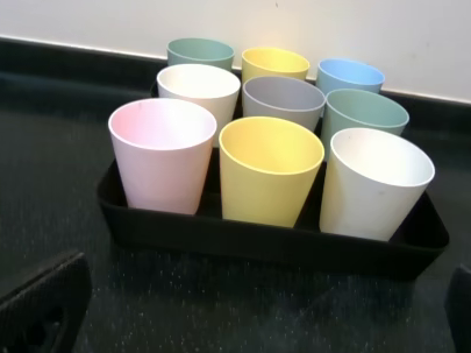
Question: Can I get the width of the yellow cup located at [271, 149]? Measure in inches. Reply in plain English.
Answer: Measured across, the yellow cup located at [271, 149] comes to 2.7 inches.

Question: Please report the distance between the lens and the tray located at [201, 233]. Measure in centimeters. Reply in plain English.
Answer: The tray located at [201, 233] lies at roughly 27.9 centimeters from the camera.

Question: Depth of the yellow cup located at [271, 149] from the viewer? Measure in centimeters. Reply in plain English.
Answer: The depth of the yellow cup located at [271, 149] is 32.2 centimeters.

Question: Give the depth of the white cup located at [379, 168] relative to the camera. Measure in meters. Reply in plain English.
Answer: Measured from the camera, the white cup located at [379, 168] is 0.323 meters away.

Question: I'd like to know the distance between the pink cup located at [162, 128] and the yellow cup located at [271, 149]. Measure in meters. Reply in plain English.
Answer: The vector from the pink cup located at [162, 128] to the yellow cup located at [271, 149] has a length of 0.093 meters.

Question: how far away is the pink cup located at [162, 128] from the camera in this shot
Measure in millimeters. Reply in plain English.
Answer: Seen from the camera, the pink cup located at [162, 128] lies at a depth of 313 millimeters.

